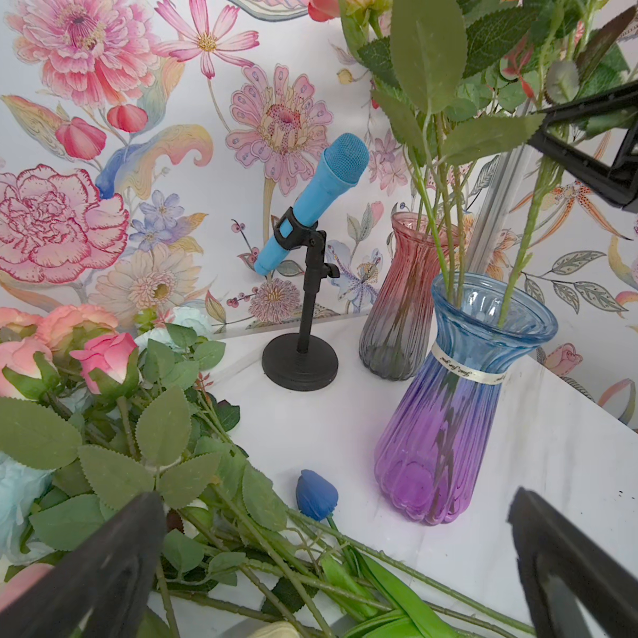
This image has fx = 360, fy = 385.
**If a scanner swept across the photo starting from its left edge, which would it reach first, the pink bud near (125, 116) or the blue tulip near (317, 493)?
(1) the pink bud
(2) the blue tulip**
1

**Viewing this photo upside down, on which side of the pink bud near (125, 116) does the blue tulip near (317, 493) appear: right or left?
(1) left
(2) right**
1

